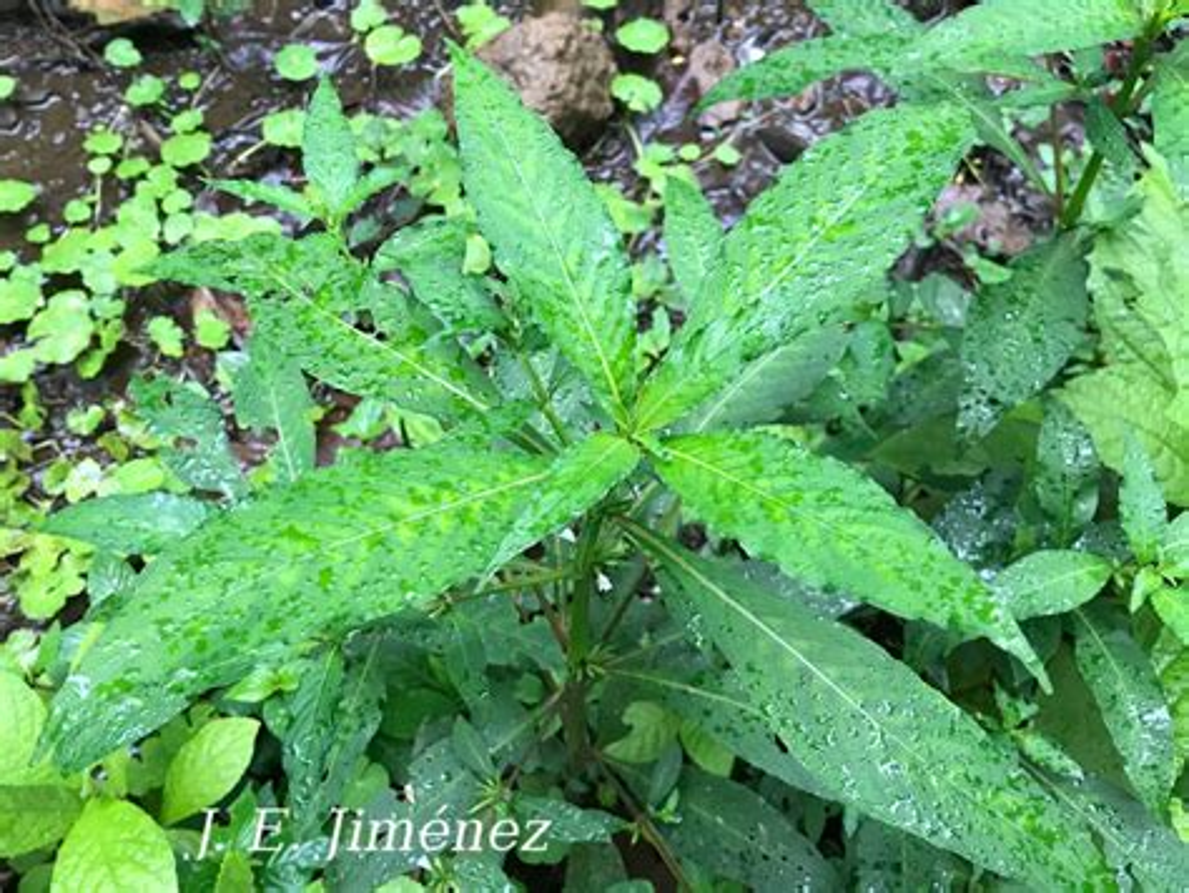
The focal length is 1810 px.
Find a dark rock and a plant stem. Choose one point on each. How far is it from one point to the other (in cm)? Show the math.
Dark rock: pixel (558, 71), depth ≈ 89.5 cm
Plant stem: pixel (1117, 109), depth ≈ 54.5 cm
Difference in the image plane ≈ 19.5 cm
Depth difference = 89.5 − 54.5 = 35.0 cm
Distance = √(difference in the image plane² + depth difference²) = √(19.5² + 35.0²) = 40.1 cm
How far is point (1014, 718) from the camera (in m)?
0.55
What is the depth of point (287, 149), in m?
0.93
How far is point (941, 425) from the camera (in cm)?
63.9
